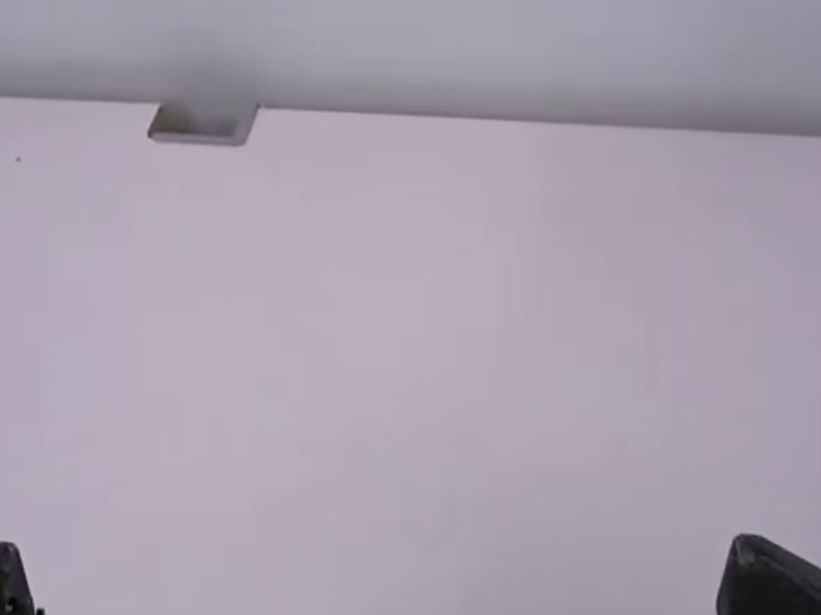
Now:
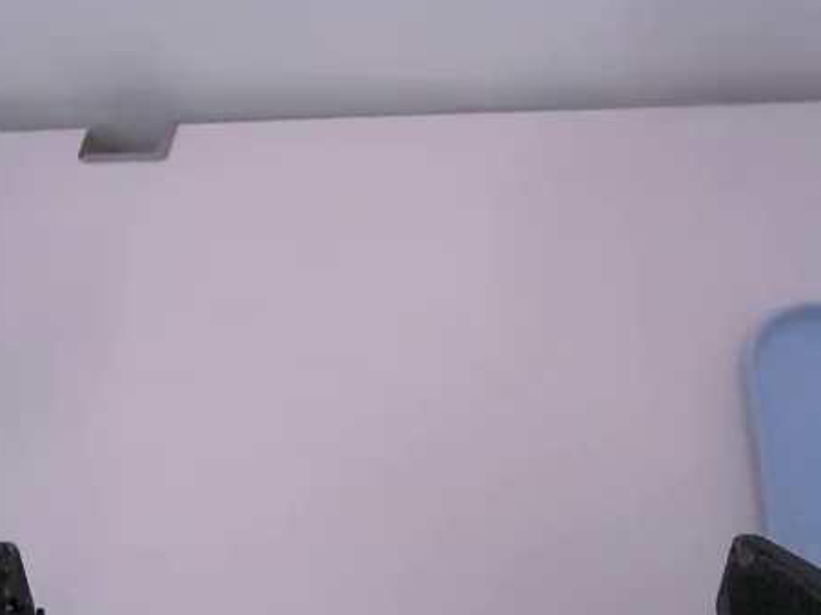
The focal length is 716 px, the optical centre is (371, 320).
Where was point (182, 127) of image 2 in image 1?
[262, 111]
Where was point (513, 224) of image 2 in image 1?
[635, 253]
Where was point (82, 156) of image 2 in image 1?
[152, 134]
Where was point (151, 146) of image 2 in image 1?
[228, 128]
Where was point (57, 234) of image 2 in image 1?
[121, 218]
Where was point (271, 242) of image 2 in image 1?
[358, 248]
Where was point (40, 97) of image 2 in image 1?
[113, 65]
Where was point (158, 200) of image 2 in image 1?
[234, 190]
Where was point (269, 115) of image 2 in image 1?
[359, 105]
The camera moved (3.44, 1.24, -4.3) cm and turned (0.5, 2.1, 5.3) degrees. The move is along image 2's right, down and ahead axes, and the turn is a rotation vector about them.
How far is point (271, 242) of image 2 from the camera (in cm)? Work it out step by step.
Match in image 1: (358, 248)
Lens distortion: small
Without the rotation = (358, 248) rotated by (-0.5, -2.1, -5.3) degrees = (325, 257)
Parallax in x = 325 - 271 = 54 px
Pixels from centre = 325 - 371 = -46 px
Depth = (focal length * move right - pixels from centre * move ahead) / parallax = (716 * 3.44 - (-46) * (-4.3)) / 54 = (2463.04 - 197.8) / 54 = 2265.24 / 54 = 41.9 cm
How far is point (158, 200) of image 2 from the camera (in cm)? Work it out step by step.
Match in image 1: (234, 190)
Lens distortion: small
Without the rotation = (234, 190) rotated by (-0.5, -2.1, -5.3) degrees = (196, 210)
Parallax in x = 196 - 158 = 38 px
Pixels from centre = 196 - 371 = -175 px
Depth = (focal length * move right - pixels from centre * move ahead) / parallax = (716 * 3.44 - (-175) * (-4.3)) / 38 = (2463.04 - 752.5) / 38 = 1710.54 / 38 = 45.0 cm
